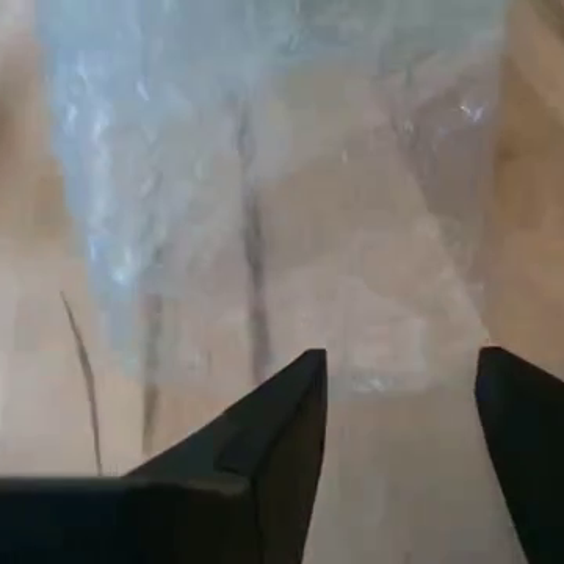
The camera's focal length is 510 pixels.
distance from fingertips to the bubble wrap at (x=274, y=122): 10.4 cm.
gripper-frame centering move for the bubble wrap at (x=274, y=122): Left by 3.9 cm and up by 4.6 cm.
